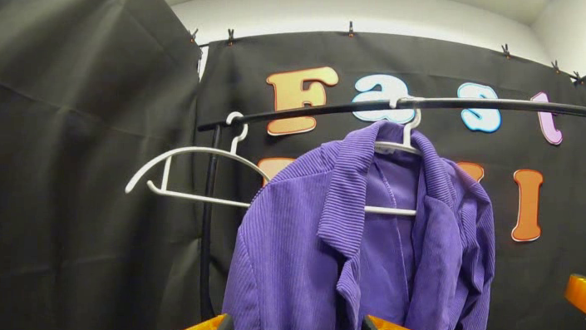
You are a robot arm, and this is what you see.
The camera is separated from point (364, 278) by 30.5 centimeters.
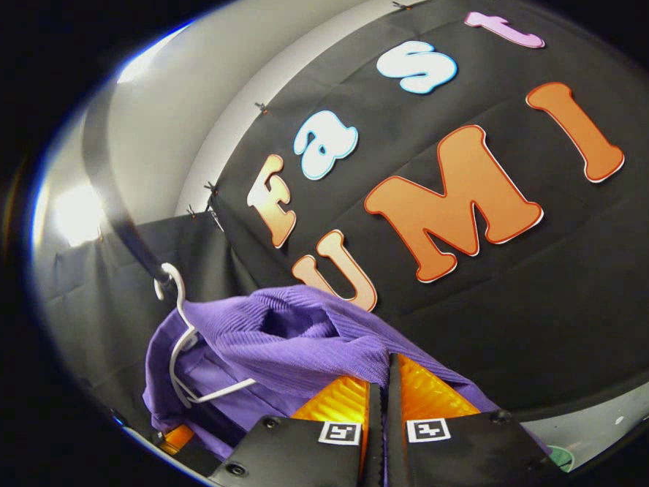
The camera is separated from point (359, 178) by 64.2 centimeters.
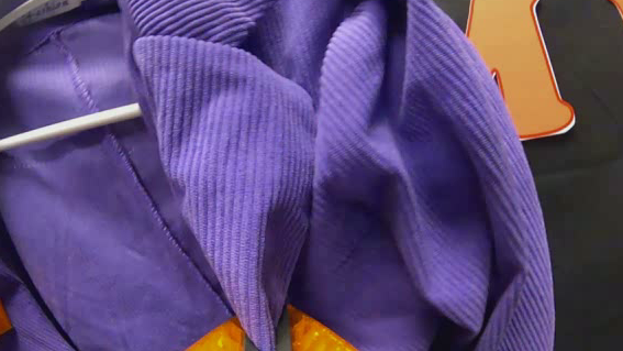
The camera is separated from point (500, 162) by 12.9 centimeters.
